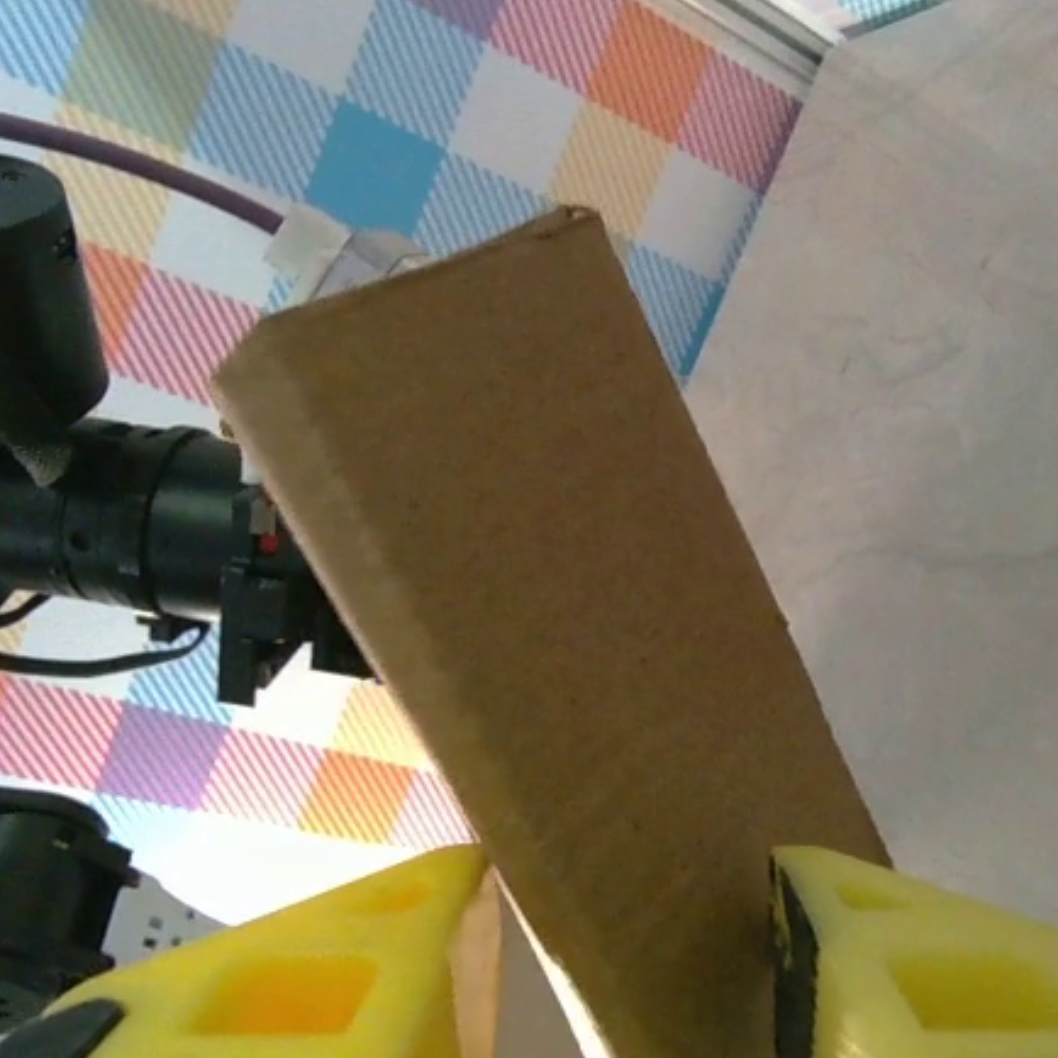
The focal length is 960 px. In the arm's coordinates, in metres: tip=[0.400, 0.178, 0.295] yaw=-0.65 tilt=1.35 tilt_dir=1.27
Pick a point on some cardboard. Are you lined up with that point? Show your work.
Cardboard: at (474, 444)
Where the gripper would land if it went straight down: (632, 895)
Gap right in the image ≈ 0.020 m, after correcting for the viewing angle (in raw pixels, the point is left of the landing spot)
Gap up in the image ≈ 0.029 m
Image right, in the arm's axes = (cos(yaw), sin(yaw)) = (cos(-0.65), sin(-0.65)) = (0.796, -0.605)
Image up, in the arm's axes = (-sin(yaw), cos(yaw)) = (0.605, 0.796)
Move = gap right · image right + gap up · image up = 0.020 · (0.796, -0.605) + 0.029 · (0.605, 0.796) = (0.033, 0.011) m
Target = tip + move = (0.400, 0.178) + (0.033, 0.011) = (0.433, 0.189) m
Distance to move = √(0.033² + 0.011²) = 0.035 m
Lined up (within 0.02 m)? 0.035 ≥ 0.02, so no
